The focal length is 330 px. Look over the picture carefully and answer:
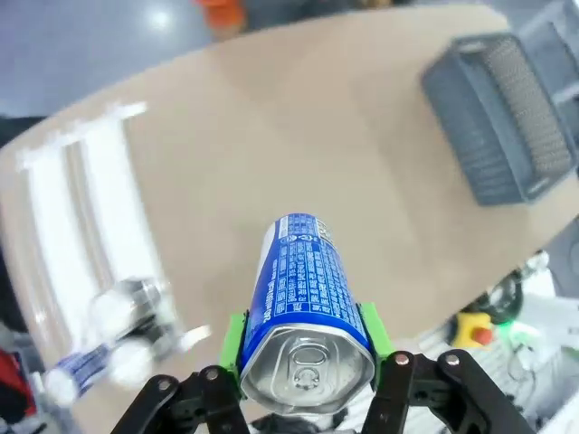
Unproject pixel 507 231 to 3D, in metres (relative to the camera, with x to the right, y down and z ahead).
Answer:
(0.424, 0.017, 0.543)

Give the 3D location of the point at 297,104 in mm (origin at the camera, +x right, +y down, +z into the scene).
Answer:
(11, -189, 504)

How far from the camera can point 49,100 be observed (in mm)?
1150

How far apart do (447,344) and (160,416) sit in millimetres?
720

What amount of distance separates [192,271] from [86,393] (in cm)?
28.8

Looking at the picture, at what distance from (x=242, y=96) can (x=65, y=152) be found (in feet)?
1.012

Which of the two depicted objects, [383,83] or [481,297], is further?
[481,297]

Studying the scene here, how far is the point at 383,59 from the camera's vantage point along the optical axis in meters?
0.537

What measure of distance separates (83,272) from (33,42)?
5.216 ft

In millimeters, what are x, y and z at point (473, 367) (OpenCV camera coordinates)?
(64, 50, 94)

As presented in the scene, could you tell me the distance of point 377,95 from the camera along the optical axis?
20.72 inches

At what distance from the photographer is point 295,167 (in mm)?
494

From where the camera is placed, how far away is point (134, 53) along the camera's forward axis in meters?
1.230

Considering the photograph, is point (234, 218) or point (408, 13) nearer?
point (234, 218)

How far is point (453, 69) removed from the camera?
43.7 cm

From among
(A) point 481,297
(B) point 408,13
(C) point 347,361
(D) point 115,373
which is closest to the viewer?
(C) point 347,361

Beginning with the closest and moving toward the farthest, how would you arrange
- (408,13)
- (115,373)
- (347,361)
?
(347,361)
(115,373)
(408,13)

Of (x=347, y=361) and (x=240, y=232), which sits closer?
(x=347, y=361)

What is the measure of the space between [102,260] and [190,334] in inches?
6.81

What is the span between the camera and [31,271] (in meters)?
0.416

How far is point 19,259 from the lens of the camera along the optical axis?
0.413 m

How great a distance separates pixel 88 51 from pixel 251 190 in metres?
1.374

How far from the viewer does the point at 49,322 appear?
0.414m
